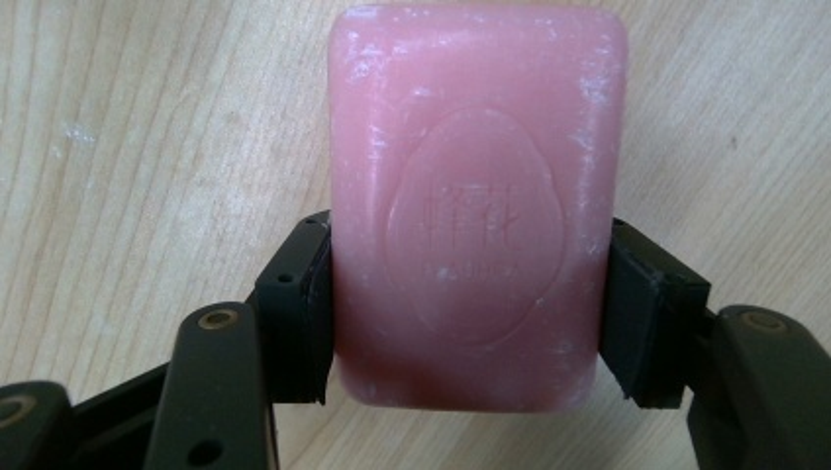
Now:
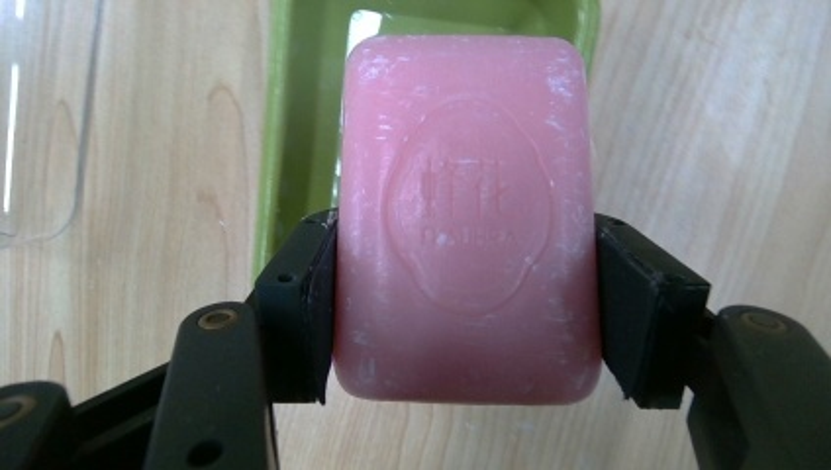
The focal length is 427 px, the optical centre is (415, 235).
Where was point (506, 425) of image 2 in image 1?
[49, 124]
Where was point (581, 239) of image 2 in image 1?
moved
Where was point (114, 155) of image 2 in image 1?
out of view
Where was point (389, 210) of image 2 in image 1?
moved
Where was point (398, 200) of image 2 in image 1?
moved
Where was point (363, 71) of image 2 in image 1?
moved
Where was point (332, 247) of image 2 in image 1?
on the gripper
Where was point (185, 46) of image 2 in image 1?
out of view
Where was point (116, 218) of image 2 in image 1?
out of view
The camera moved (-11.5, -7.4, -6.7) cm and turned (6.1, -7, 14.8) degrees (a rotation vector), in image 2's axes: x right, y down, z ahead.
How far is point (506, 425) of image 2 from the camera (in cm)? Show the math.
In image 1: (49, 124)
Lens distortion: small
With the camera's turn undone = (49, 124) rotated by (-6.1, 7, -14.8) degrees = (125, 259)
Disparity in x = 125 − 506 = -381 px
Pixels from centre = 125 − 415 = -290 px
Depth = (focal length × move right − pixels from centre × move ahead) / disparity = (427 × (-11.5) − (-290) × (-6.7)) / (-381) = (-4910.5 − 1943) / (-381) = -6853.5 / (-381) = 18.0 cm
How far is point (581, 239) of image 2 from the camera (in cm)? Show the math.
In image 1: it moved, so can't triangulate
Depth ≈ 7.5 cm
